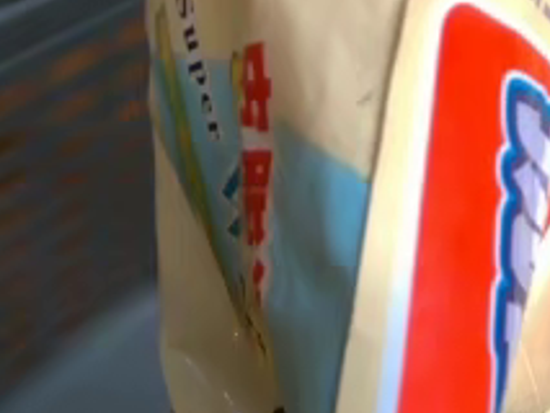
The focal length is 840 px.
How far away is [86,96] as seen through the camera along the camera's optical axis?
38.4 cm

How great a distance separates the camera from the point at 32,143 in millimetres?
372

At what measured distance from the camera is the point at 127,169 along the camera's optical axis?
17.37 inches

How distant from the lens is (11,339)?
445mm

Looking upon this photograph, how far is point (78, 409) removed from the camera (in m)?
0.470

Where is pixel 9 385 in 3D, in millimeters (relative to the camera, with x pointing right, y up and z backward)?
(-138, -93, -461)

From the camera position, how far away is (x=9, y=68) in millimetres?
335

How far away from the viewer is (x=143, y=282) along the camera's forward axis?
521 mm

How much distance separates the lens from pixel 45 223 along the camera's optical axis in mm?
414

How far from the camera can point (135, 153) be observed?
44.0 cm
